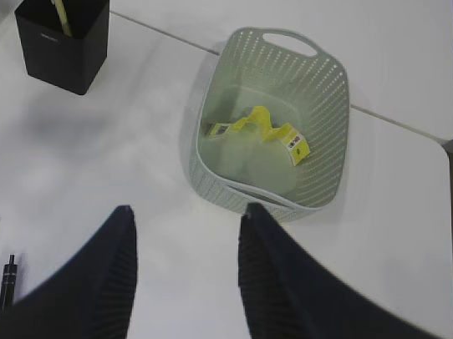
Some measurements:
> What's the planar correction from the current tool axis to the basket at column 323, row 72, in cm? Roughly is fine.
17 centimetres right and 7 centimetres down
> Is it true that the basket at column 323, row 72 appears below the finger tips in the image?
no
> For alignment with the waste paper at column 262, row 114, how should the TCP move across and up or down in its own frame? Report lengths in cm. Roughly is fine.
10 centimetres right and 11 centimetres down
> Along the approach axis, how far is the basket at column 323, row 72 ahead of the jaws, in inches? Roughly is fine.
15 inches
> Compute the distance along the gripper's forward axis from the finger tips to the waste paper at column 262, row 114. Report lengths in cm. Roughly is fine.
36 centimetres
